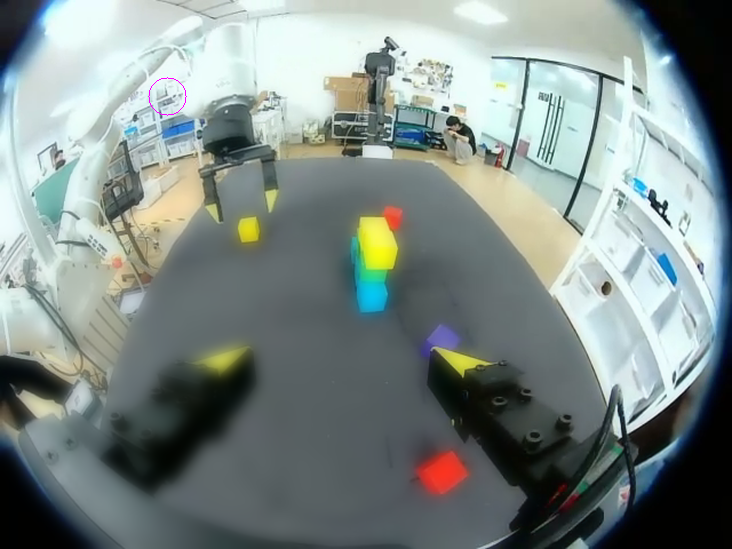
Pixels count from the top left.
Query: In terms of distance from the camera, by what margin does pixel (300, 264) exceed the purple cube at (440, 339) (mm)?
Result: 118 millimetres
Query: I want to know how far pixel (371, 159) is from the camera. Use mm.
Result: 725 millimetres
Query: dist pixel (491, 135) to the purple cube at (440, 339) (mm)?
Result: 5490 millimetres
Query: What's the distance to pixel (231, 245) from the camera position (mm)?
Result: 377 millimetres
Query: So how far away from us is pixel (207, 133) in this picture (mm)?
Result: 263 millimetres
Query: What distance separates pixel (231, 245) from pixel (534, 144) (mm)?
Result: 4968 millimetres
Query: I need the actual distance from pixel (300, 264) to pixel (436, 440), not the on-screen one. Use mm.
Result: 288 millimetres
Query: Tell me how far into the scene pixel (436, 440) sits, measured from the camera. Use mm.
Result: 175 millimetres
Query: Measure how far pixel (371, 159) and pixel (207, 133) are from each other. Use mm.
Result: 558 millimetres
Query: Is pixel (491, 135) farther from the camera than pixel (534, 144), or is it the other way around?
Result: pixel (491, 135)
